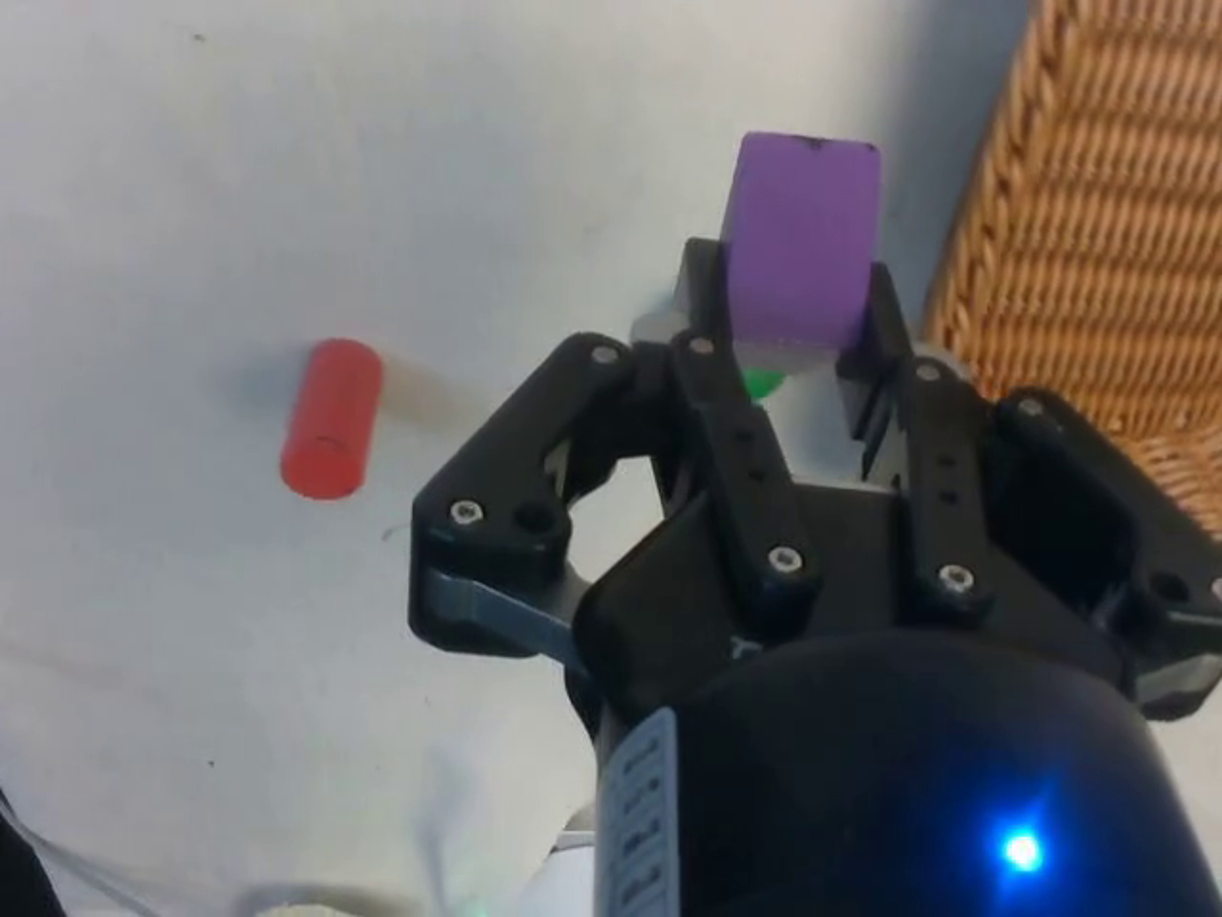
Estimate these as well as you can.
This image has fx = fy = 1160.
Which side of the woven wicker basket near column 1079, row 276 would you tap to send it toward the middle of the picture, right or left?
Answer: right
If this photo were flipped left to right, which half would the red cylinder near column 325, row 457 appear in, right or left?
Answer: right
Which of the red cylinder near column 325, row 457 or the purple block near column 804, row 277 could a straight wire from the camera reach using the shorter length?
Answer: the purple block
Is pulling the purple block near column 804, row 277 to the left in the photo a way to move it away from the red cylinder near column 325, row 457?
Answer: no
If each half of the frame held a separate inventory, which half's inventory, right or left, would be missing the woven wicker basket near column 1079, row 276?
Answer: left
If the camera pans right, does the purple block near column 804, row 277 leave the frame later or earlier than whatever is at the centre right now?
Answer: later
